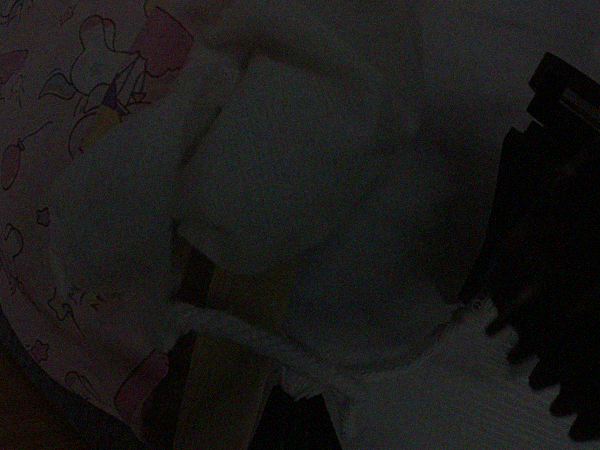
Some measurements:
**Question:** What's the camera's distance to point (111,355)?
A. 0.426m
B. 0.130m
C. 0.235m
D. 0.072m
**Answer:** D

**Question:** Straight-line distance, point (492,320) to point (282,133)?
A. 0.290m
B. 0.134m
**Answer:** B

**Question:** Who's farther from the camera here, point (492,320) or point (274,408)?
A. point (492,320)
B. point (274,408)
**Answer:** A

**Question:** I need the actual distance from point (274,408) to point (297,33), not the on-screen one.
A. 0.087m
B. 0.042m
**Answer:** A

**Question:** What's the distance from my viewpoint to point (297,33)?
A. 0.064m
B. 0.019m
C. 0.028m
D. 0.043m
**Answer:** A

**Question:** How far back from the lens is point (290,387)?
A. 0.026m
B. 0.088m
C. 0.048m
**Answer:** B

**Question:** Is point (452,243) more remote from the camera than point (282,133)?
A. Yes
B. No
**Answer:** A

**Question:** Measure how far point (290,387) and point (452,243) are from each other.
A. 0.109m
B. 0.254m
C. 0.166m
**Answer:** A

